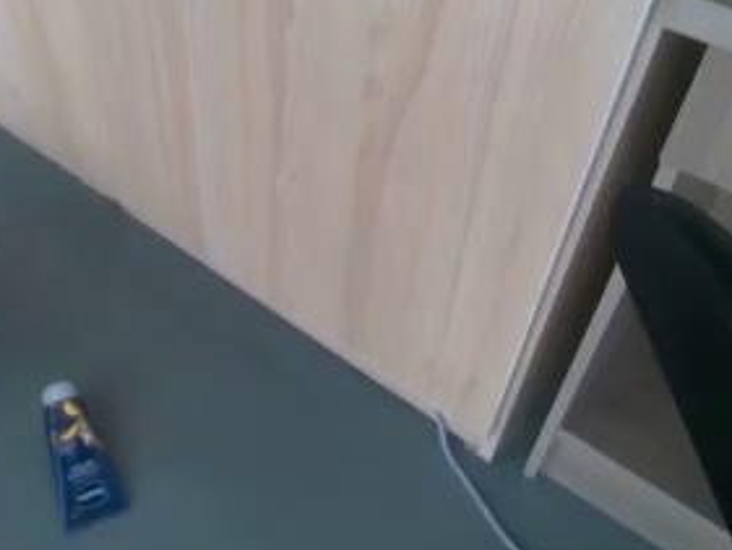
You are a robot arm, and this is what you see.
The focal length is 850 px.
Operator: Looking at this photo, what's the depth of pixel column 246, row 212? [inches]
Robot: 41.3 in or so.
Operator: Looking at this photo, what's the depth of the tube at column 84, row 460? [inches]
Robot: The camera is 40.7 in from the tube at column 84, row 460.
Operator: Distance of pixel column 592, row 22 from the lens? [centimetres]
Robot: Its depth is about 64.4 cm.
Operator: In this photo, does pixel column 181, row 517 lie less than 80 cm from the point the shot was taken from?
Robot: No.
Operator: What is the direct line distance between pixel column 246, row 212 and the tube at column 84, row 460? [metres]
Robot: They're about 0.370 m apart.
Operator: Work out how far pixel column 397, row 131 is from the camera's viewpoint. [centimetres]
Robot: Approximately 81.7 cm.
